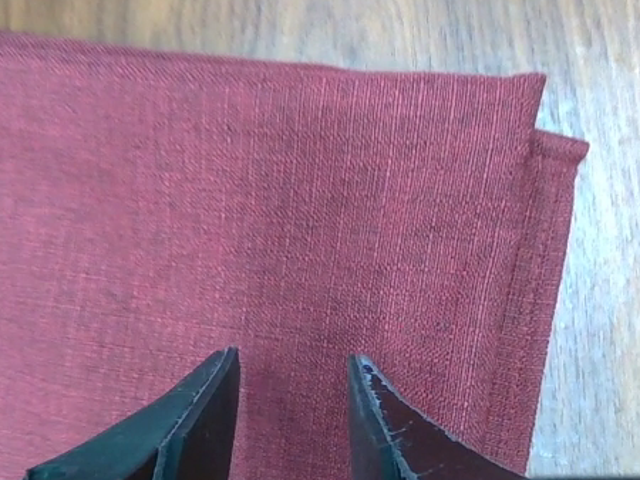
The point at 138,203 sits 17.6 cm from the camera.
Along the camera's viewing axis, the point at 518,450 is 15.8 cm out.
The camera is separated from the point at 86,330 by 17.5 cm.
